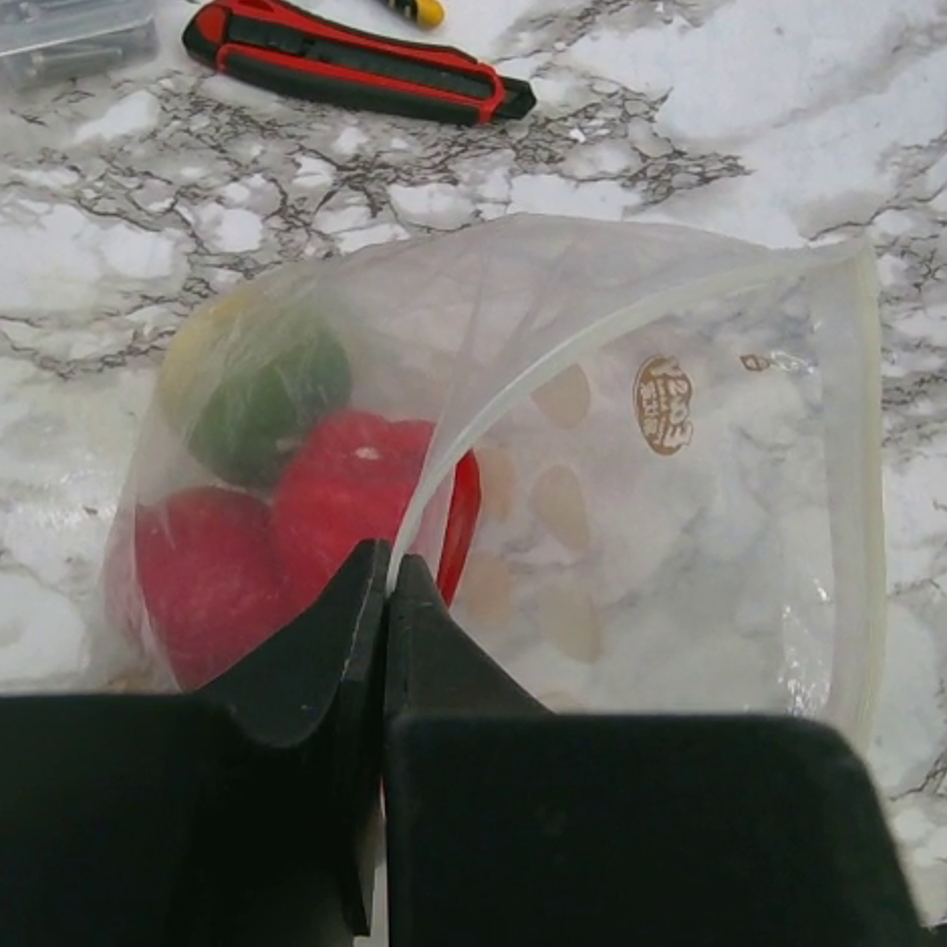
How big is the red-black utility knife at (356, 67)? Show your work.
Real size ≈ 15.2 cm
Edge pixels: (194, 19), (519, 116)
Size in pixels = √((519 - 194)² + (116 - 19)²) = 339 px
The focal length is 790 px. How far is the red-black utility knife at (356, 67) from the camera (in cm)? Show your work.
Depth = focal length × real size / size in pixels = 790 × 15.2 / 339 = 35.4 cm
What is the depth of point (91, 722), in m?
0.032
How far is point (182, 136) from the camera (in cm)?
35.7
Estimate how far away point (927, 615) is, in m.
0.385
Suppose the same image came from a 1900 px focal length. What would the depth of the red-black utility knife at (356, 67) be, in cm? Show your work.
Depth = focal length × real size / size in pixels = 1900 × 15.2 / 339 = 85.2 cm
